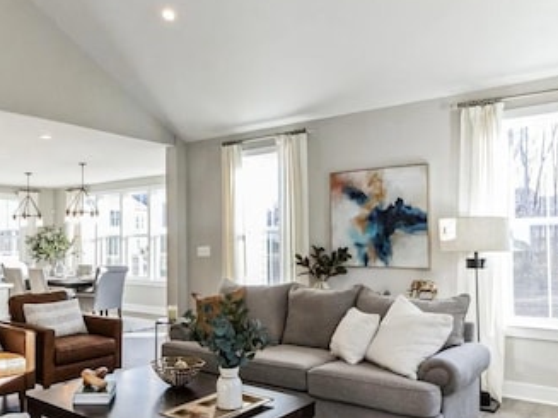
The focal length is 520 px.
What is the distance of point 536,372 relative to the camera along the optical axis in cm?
469

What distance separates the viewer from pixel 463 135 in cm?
500

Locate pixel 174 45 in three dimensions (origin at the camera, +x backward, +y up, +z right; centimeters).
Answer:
(-501, 157, -102)

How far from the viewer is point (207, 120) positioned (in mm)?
6220

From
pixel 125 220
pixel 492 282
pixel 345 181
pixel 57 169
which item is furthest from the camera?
pixel 125 220

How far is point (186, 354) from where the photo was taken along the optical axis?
4.10 metres

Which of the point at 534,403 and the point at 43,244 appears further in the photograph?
the point at 43,244

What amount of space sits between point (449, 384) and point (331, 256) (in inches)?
95.7

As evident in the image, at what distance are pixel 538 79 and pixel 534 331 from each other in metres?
2.11

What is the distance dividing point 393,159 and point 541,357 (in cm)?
215

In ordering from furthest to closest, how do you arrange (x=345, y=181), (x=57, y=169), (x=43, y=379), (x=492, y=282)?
(x=57, y=169) → (x=345, y=181) → (x=492, y=282) → (x=43, y=379)

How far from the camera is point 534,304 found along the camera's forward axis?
4.82 meters

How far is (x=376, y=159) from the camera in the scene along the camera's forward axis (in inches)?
218

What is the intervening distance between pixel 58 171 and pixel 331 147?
497 cm

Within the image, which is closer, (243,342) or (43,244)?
(243,342)

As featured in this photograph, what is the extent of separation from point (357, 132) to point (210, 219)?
2.14 metres

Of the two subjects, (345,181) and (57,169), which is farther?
(57,169)

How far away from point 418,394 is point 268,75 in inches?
131

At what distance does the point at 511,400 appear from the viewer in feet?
15.4

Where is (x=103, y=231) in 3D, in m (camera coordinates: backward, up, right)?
(-10.16, -0.45, -3.57)

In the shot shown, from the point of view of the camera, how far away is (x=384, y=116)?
18.1 ft

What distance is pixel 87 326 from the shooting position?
4.69m

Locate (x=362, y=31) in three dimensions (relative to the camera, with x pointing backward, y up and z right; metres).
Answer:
(-4.55, 1.46, 0.66)
